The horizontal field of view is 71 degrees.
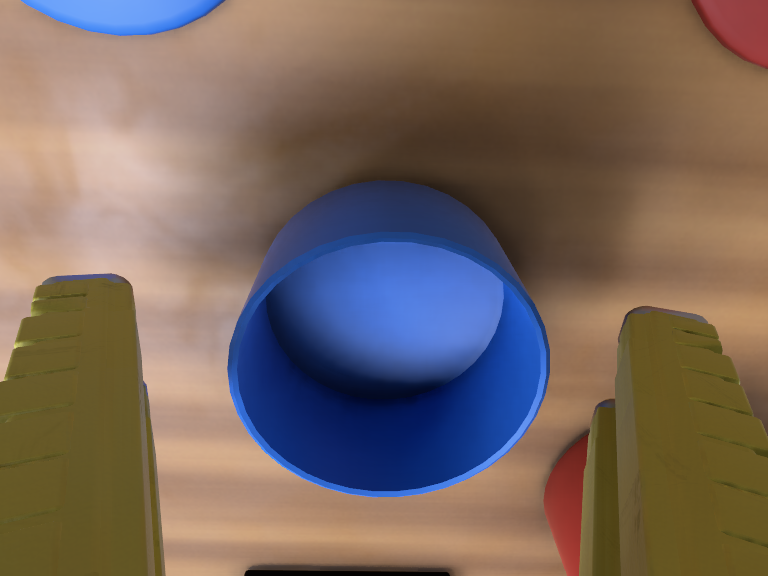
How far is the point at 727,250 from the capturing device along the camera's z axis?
0.190 m

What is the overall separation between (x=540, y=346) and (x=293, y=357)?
0.312ft

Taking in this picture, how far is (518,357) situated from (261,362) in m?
0.083

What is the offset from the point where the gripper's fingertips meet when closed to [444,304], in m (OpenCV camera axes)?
(0.023, -0.013, 0.048)

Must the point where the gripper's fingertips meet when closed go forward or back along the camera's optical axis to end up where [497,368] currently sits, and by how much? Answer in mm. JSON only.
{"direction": "forward", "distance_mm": 40}

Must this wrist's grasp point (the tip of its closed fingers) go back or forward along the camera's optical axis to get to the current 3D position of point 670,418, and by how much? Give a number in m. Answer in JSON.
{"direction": "back", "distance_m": 0.049}

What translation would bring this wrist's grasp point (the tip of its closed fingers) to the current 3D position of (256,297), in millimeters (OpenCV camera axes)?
(-31, -17, -9)

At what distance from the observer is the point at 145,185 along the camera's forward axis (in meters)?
0.174

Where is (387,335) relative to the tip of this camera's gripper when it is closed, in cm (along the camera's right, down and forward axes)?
(0.2, -0.2, 5.3)

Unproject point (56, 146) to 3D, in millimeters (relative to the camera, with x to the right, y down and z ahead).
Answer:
(-103, -44, 168)

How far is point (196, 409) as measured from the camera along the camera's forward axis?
0.215 meters

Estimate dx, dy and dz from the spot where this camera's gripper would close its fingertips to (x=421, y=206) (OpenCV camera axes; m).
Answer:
(0.012, -0.042, 0.006)

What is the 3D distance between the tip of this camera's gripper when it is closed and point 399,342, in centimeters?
5.5

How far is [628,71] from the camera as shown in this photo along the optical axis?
16.2 centimetres

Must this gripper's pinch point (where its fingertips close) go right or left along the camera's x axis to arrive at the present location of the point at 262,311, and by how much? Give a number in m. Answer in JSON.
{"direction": "left", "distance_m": 0.040}

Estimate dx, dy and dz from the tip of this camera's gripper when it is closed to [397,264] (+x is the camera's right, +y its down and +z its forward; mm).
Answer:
(6, -28, 40)

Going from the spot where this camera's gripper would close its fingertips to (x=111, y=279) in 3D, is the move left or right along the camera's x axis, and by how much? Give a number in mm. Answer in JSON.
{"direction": "left", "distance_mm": 64}

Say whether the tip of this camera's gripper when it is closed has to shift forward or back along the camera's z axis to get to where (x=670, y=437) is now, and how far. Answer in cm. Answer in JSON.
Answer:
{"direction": "back", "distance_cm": 5.3}

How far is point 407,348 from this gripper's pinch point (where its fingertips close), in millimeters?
57

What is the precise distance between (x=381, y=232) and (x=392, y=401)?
9.8 centimetres
